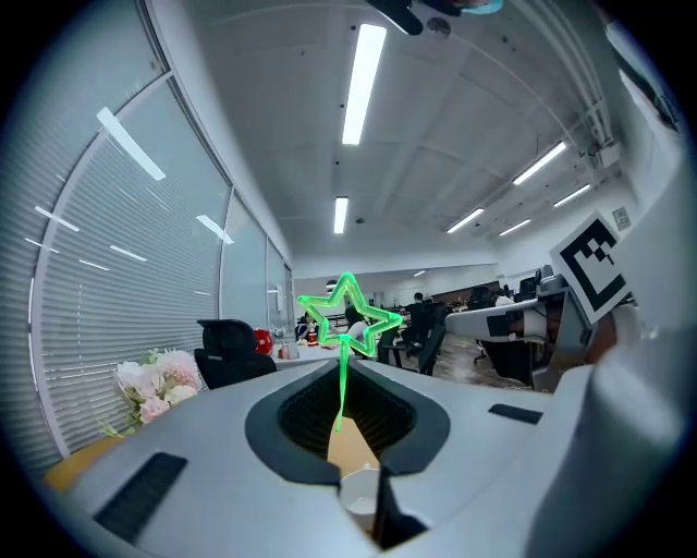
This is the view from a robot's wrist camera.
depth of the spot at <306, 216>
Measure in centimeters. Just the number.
375.7
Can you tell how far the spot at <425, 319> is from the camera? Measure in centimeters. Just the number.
297.1
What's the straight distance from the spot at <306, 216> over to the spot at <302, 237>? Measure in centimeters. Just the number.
95.6
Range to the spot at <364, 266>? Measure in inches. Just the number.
191.4
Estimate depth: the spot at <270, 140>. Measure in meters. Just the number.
1.871
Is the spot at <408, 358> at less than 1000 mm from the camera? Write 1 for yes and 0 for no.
0
